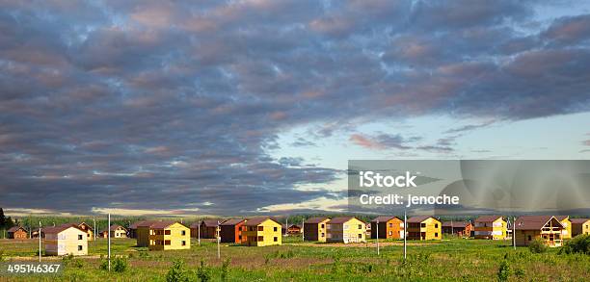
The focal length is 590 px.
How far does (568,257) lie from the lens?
59094mm

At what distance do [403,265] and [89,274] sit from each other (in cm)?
2535

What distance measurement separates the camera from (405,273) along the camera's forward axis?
44000 mm

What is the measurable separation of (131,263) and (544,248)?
161 ft

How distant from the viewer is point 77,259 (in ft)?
217

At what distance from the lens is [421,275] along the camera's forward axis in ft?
142

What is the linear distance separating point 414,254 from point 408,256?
2852 mm

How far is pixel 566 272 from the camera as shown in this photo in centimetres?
4422

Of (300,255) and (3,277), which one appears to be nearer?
(3,277)

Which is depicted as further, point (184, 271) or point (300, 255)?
point (300, 255)

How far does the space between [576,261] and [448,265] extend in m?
13.2

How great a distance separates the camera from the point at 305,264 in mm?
55375

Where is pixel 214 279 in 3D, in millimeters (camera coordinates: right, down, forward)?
(-5790, 9986, 42125)

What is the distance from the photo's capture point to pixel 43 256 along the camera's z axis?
7938 cm

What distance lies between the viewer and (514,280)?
1553 inches

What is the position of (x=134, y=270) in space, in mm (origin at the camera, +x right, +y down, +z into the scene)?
(-13645, 11063, 49781)

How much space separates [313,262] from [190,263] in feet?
41.0

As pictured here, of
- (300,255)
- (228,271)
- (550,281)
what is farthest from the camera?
(300,255)

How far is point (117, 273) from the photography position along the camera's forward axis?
47.3m

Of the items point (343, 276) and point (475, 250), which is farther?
point (475, 250)

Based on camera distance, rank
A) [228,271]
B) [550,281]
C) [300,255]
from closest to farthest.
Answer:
1. [550,281]
2. [228,271]
3. [300,255]

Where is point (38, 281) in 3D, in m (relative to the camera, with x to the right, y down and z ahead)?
(-17.85, 9.78, 40.69)

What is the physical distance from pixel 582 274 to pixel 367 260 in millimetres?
21057
